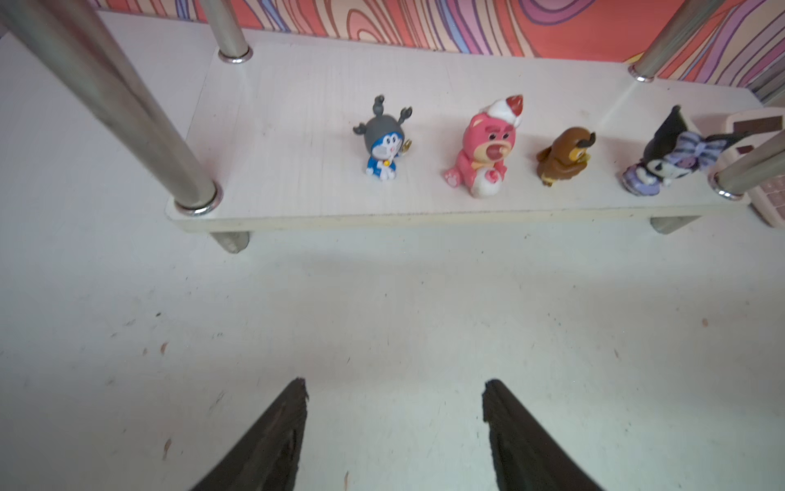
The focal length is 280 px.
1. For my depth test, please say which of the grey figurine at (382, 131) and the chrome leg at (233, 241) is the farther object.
the chrome leg
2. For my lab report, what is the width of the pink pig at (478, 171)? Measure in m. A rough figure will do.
roughly 0.03 metres
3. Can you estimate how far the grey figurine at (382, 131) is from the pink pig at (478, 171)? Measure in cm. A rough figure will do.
roughly 8 centimetres
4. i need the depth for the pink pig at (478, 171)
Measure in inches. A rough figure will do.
roughly 8 inches
